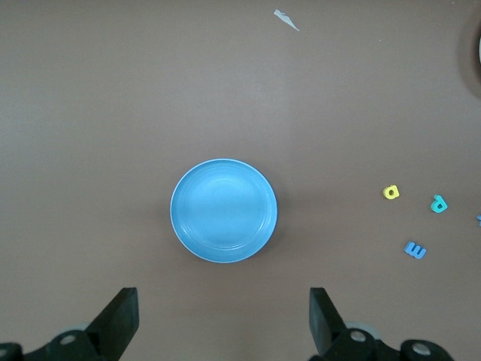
Q: What's the sideways correction so the jaws line up with the blue plate at (222, 203)?
[A] right by 2.8 cm
[B] left by 2.8 cm
A: B
Q: Along the gripper's pointing direction, how far is the fingertip plane from the blue plate at (222, 203)?
[A] 82.2 cm
[B] 38.8 cm
[C] 56.5 cm
A: B
